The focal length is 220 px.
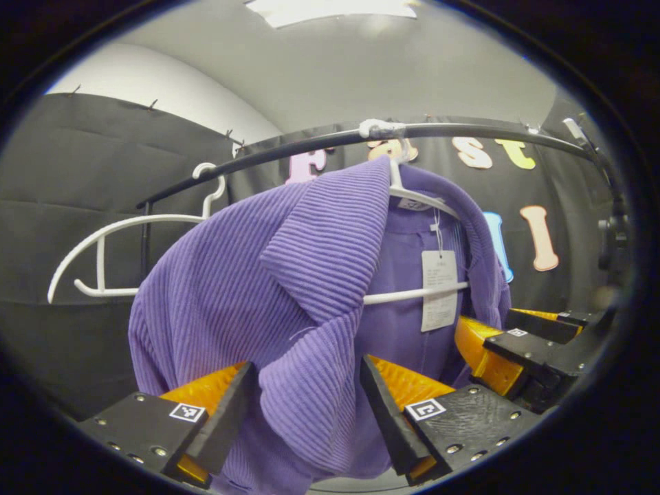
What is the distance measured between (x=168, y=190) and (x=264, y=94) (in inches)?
96.93

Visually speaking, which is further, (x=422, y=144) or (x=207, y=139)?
(x=207, y=139)

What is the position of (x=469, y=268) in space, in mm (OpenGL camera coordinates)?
(155, -25, -206)

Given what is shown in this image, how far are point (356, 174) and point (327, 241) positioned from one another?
7.0 cm

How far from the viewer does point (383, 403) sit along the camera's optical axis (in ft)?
0.239

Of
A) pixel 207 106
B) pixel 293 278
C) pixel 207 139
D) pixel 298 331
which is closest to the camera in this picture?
pixel 293 278

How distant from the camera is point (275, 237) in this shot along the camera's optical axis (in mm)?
111

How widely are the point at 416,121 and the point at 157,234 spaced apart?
4.724 ft

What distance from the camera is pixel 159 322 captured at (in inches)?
3.67

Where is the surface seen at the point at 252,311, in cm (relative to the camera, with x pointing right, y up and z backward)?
(-4.5, -4.3, -11.8)

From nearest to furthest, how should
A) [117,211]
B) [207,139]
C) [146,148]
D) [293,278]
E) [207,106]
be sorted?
[293,278] < [117,211] < [146,148] < [207,139] < [207,106]

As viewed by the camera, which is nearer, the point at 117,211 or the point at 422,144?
the point at 117,211

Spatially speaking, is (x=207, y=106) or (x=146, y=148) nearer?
(x=146, y=148)

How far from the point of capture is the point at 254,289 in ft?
0.393

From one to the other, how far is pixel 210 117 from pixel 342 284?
2.012 metres

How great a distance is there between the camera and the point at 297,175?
107.4cm

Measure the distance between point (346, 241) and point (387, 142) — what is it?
1086 mm

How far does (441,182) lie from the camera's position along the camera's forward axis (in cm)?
19.6

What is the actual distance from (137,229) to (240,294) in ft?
3.090

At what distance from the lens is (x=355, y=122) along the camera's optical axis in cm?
108.2

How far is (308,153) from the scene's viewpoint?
108.9cm

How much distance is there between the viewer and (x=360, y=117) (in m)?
2.319

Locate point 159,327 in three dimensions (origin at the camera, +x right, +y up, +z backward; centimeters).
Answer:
(-9.8, -5.4, -9.2)
